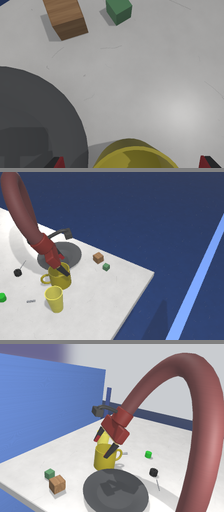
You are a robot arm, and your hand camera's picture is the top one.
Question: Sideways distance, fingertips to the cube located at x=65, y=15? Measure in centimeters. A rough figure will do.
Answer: left: 7 cm

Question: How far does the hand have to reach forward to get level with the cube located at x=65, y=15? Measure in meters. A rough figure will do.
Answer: about 0.11 m

